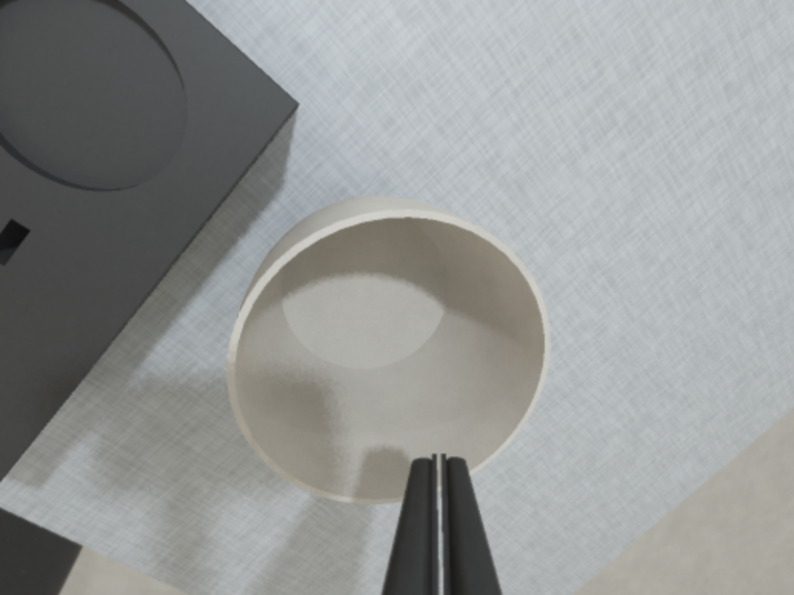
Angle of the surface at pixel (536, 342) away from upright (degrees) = 1
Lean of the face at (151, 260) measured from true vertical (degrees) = 90
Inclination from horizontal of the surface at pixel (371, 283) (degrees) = 0
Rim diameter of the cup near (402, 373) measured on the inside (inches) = 3.7
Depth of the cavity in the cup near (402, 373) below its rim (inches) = 3.0
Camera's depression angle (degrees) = 68
